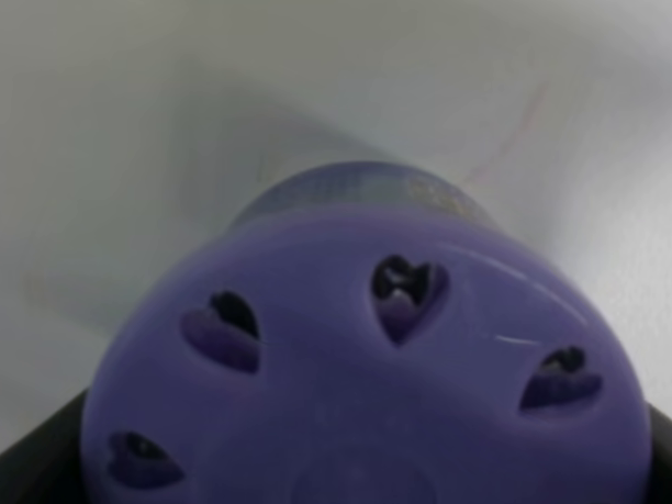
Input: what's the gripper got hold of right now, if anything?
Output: a purple rounded object
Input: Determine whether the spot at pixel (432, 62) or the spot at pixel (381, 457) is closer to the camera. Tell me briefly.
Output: The spot at pixel (381, 457), it seems.
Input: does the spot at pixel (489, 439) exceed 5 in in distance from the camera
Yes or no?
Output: no
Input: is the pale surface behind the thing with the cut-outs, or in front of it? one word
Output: behind
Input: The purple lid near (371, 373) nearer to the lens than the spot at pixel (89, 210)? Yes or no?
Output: yes
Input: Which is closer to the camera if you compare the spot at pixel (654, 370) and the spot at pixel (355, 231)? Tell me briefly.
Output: The spot at pixel (355, 231) is nearer the lens.
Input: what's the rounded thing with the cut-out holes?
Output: a purple plastic lid or cap
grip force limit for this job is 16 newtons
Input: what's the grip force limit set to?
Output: the grip force limit is 16 newtons.
